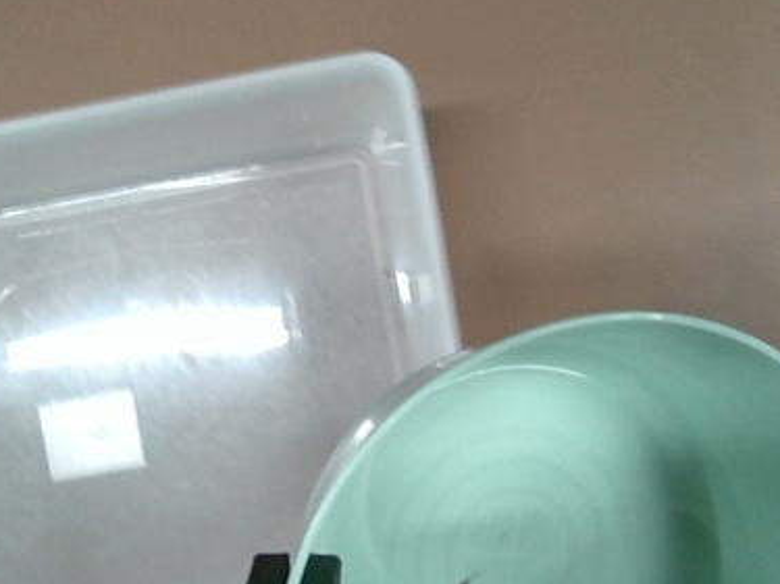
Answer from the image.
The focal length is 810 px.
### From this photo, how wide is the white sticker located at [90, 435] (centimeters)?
4.4 centimeters

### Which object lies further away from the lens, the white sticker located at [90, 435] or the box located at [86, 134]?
The white sticker

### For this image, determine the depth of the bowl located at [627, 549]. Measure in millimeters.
192 millimeters

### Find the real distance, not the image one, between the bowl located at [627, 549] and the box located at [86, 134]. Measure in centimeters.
22.8 centimeters

